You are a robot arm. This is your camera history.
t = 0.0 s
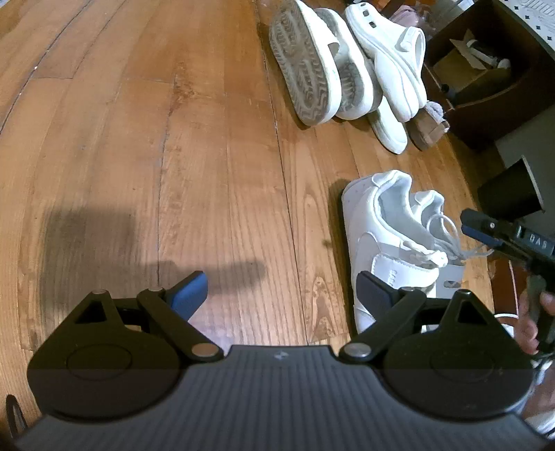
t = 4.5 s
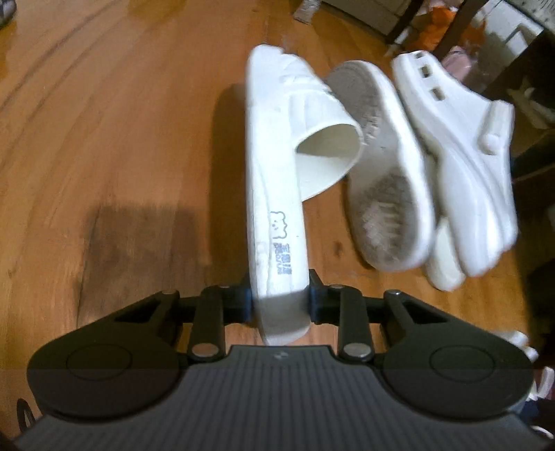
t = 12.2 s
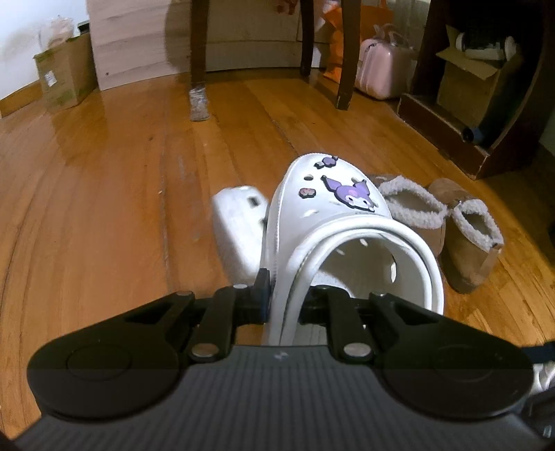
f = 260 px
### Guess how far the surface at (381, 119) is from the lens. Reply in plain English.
It's about 0.711 m away.

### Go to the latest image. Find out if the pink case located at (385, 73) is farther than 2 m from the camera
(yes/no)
no

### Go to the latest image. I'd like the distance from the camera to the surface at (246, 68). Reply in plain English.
It's about 0.912 m away.

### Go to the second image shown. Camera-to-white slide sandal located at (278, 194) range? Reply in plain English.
Around 0.131 m.

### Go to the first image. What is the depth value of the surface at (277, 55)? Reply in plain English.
Somewhere near 0.380 m.

